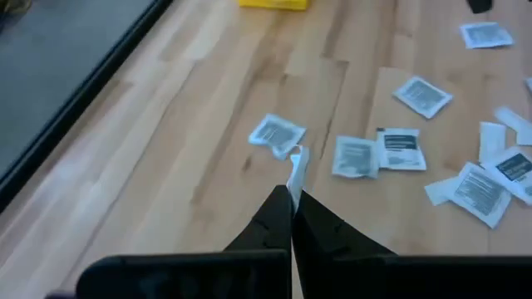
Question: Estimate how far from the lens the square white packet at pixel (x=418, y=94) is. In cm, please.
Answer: 35.0 cm

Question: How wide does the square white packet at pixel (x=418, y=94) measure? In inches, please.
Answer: 2.1 in

